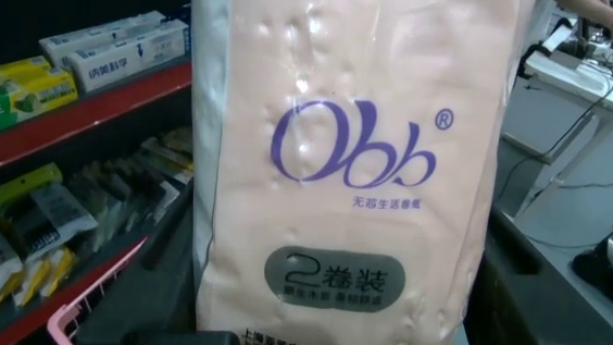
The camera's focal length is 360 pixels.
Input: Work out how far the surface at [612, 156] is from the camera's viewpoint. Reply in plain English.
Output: I'd say 2.233 m.
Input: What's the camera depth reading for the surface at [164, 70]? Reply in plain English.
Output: That's 0.691 m.
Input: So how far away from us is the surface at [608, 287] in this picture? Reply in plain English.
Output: Depth: 1.507 m.
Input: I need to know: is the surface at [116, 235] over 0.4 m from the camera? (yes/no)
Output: yes
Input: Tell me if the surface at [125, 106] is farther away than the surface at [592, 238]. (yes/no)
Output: no
